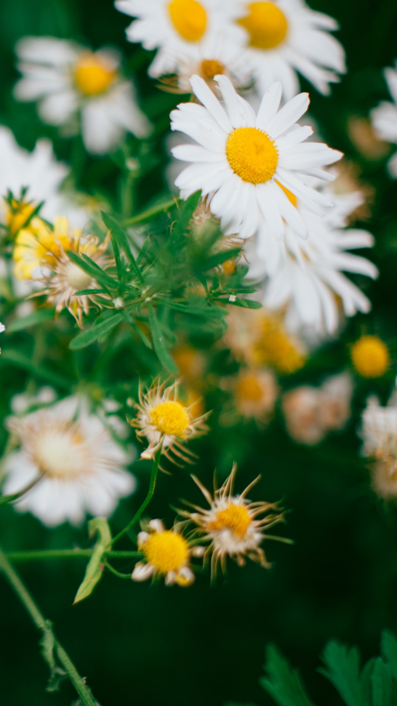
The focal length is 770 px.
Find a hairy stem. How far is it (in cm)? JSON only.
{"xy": [146, 498], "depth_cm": 17.6}
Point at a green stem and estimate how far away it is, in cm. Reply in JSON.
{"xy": [65, 555], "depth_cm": 20.2}
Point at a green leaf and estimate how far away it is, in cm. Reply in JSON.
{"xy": [95, 558], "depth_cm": 19.7}
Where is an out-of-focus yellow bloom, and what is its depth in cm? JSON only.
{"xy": [370, 356], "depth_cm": 28.1}
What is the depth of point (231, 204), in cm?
18.7
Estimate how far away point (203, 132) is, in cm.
18.7
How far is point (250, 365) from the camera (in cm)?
28.8
